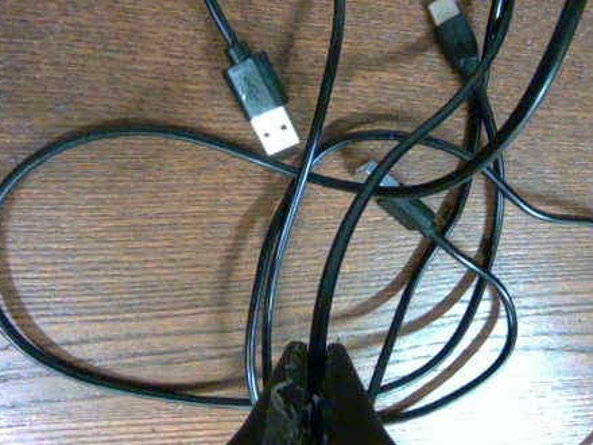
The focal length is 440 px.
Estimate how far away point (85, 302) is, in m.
0.144
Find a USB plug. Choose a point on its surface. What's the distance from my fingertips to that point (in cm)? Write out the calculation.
Where the fingertips would meet: pixel (321, 366), depth ≈ 9.5 cm
USB plug: pixel (251, 74), depth ≈ 13.5 cm
Forward = object depth - fingertip depth = 13.5 - 9.5 = 4.0 cm
Right of the fingertips ≈ -2.2 cm
Down from the fingertips ≈ -7.6 cm
Total distance = √(forward² + right² + down²) = √(4.0² + (-2.2)² + (-7.6)²) = 8.9 cm
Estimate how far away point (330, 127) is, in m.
0.148
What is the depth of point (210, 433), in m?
0.161
